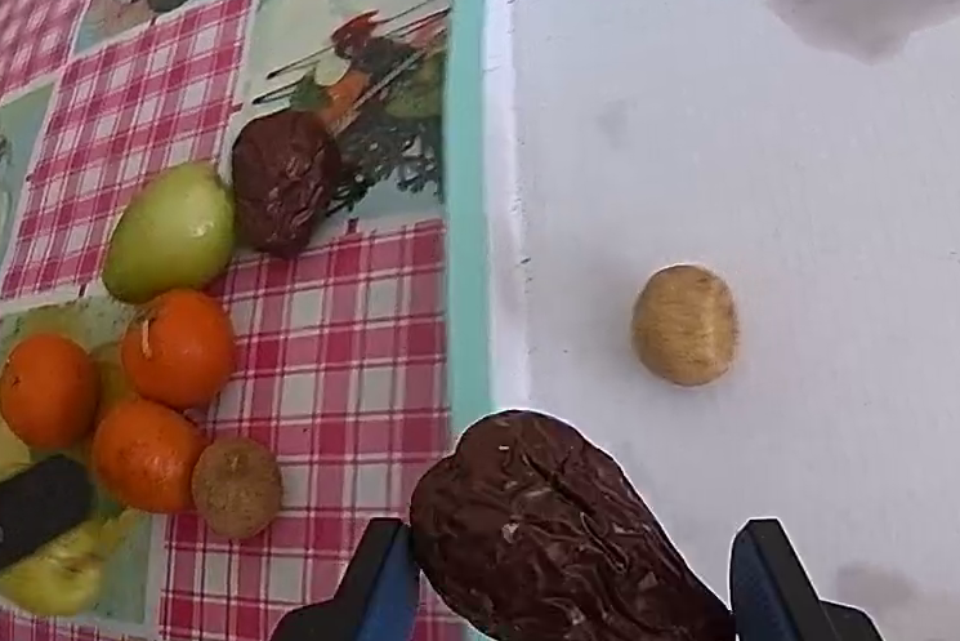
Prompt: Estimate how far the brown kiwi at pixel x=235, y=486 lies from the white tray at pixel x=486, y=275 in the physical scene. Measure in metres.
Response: Roughly 0.085 metres

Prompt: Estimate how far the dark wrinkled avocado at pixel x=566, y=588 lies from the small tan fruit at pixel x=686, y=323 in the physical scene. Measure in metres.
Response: Roughly 0.078 metres

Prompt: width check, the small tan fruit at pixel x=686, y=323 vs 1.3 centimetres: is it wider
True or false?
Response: True

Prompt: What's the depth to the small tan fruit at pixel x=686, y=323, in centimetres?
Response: Roughly 16.7 centimetres

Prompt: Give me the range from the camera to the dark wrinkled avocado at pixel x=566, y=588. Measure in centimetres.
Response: Roughly 10.3 centimetres

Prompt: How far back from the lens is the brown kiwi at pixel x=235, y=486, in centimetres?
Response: Roughly 19.0 centimetres

